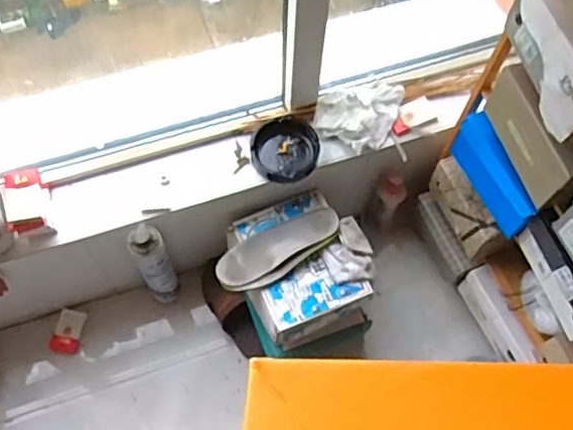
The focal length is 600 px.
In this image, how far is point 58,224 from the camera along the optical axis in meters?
1.116

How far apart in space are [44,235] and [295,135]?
1.719 feet

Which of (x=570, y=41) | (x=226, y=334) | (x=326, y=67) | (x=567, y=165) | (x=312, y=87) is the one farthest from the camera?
(x=326, y=67)

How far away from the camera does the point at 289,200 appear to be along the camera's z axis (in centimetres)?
126.4

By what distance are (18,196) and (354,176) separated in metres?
0.665

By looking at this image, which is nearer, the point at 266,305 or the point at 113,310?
the point at 266,305

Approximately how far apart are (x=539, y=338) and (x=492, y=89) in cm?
49.9

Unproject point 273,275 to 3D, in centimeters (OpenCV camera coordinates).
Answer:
(-2.6, 12.0, 118.9)

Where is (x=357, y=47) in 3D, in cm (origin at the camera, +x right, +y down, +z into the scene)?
(19.0, -44.6, 158.0)

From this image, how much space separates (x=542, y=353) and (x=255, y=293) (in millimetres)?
562

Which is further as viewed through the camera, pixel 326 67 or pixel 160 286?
pixel 326 67

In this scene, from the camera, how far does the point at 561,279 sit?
3.215 ft

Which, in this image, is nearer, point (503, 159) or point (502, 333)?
point (503, 159)

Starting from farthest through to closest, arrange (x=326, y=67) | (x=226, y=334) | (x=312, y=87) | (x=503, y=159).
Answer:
1. (x=326, y=67)
2. (x=226, y=334)
3. (x=312, y=87)
4. (x=503, y=159)

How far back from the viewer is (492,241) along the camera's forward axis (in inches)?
45.96

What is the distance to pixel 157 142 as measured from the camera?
1.219 metres

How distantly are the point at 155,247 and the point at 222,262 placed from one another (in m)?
0.140

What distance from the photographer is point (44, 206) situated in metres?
1.125

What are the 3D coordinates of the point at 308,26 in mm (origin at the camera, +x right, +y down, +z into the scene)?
(38, -325, 1019)

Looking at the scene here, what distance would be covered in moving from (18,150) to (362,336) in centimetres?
79.7

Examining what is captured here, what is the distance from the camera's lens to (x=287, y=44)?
1072 millimetres

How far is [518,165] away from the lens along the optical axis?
97.4cm

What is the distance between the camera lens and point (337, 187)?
1259mm
